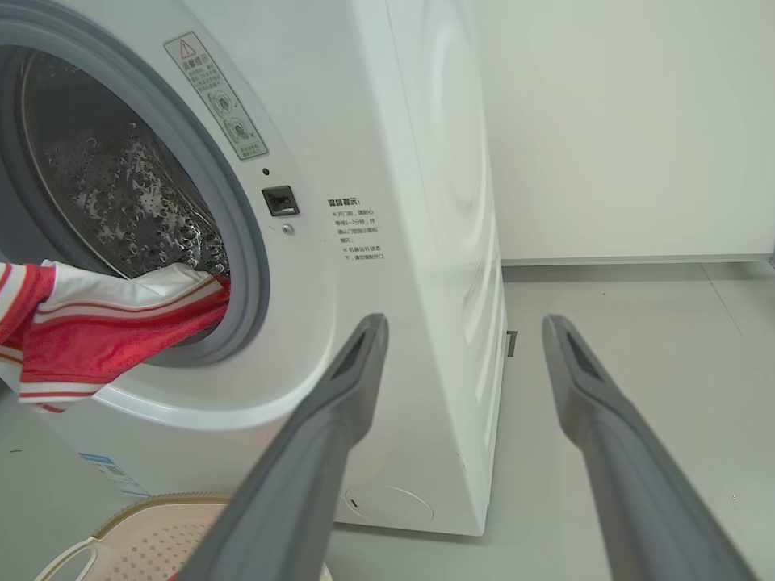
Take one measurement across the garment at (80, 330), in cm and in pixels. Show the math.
Actual span ≈ 10.5 cm
Edge pixels: (79, 400), (82, 269)
Apparent span = √((82 − 79)² + (400 − 269)²) = 131 px
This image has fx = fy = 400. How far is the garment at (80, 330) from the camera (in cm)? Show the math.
Depth = focal length × actual span / apparent span = 400 × 10.5 / 131 = 32.1 cm
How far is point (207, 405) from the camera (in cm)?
46.6
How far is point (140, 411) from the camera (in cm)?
47.4
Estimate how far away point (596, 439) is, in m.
0.076
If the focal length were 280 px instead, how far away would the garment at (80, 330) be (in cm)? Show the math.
Depth = focal length × actual span / apparent span = 280 × 10.5 / 131 = 22.4 cm
